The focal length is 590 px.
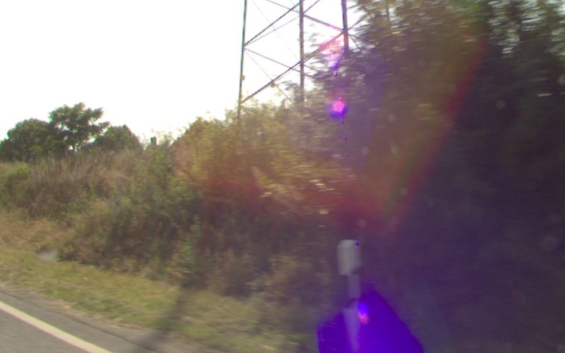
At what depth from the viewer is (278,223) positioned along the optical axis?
884cm

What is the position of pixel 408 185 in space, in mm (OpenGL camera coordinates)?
(1197, -85, -5462)

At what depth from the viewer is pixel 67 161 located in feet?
60.4

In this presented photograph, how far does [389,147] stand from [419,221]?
0.85 metres

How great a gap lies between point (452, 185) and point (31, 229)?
1297 centimetres

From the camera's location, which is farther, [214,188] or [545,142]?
[214,188]

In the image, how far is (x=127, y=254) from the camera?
37.1ft

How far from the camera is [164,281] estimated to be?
9.27 m

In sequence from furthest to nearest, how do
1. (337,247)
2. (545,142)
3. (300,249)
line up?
(300,249) > (337,247) > (545,142)

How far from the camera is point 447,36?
563 cm

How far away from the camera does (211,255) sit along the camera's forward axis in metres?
9.19

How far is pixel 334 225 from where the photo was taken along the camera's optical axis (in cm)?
622

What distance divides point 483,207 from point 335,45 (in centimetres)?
207

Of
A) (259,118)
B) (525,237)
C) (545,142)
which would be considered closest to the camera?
(525,237)

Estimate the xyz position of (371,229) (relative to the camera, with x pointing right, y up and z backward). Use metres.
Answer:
(0.98, -0.56, -6.36)

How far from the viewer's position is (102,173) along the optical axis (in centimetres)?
1601

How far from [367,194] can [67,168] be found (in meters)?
14.5

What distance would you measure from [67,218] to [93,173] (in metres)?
1.87

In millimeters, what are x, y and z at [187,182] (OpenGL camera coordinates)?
(-1794, -107, -11529)

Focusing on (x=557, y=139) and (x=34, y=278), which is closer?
(x=557, y=139)

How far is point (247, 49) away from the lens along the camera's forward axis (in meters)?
28.8

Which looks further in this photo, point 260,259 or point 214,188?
point 214,188

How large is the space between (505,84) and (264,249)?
4.65 meters
